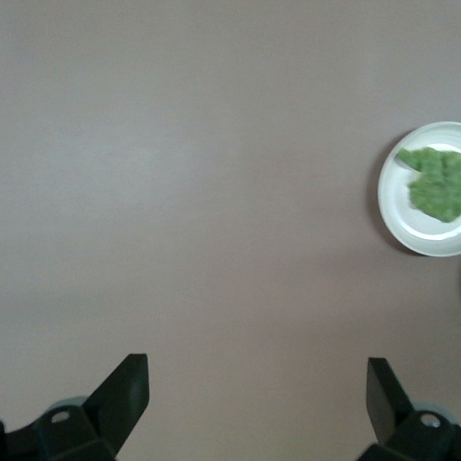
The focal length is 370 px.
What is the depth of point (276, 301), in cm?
58.6
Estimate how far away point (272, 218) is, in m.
0.566
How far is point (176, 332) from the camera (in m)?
0.586
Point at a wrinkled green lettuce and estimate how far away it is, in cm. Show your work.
Position in the image: (444, 191)
Endpoints: (433, 148), (453, 220)
Size in the image = √((453 − 433)² + (220 − 148)²) = 75 px
Actual size ≈ 11.5 cm
Depth = focal length × actual size ÷ size in the image = 370 × 11.5 ÷ 75 = 56.7 cm
